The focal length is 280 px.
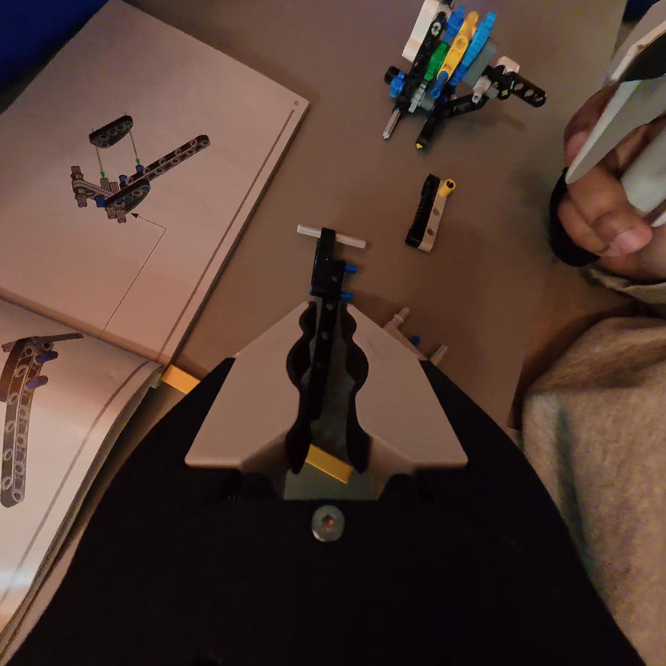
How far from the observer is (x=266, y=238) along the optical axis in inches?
6.34

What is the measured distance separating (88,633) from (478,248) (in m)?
0.229

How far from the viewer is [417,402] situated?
0.079 m

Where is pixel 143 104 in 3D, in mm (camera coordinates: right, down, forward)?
(-106, -128, 157)

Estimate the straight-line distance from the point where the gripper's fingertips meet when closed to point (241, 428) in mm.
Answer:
93

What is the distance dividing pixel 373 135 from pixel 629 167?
0.486 ft

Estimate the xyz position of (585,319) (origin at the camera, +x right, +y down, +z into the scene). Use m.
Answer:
(0.189, -0.010, 0.209)

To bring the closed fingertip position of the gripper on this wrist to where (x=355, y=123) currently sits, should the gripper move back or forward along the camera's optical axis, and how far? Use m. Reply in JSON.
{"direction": "forward", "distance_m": 0.039}

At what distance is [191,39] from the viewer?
0.172 m

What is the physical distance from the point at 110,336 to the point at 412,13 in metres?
0.324

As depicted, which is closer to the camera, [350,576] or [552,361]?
[350,576]

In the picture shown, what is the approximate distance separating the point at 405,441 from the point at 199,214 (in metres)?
0.153

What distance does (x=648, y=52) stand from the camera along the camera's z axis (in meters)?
0.075

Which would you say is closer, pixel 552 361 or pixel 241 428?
pixel 241 428

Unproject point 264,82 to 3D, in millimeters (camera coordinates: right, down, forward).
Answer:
(-44, -160, 178)

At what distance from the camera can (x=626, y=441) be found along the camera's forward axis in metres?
0.143

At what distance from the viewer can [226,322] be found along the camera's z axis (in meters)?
0.147

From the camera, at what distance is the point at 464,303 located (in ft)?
0.597

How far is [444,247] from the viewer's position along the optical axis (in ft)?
0.615

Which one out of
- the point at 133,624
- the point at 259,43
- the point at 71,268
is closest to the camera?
the point at 133,624

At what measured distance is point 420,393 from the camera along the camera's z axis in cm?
8.2

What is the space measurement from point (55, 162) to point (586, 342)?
337 mm

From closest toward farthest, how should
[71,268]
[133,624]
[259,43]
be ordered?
[133,624], [71,268], [259,43]

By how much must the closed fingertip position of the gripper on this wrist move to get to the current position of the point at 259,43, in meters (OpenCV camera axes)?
(-0.049, -0.179, 0.034)

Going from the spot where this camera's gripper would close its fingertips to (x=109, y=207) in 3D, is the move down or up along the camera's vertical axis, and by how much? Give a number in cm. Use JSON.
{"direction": "up", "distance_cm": 4.9}

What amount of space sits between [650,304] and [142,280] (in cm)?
35.1

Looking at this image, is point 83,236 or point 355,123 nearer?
point 83,236
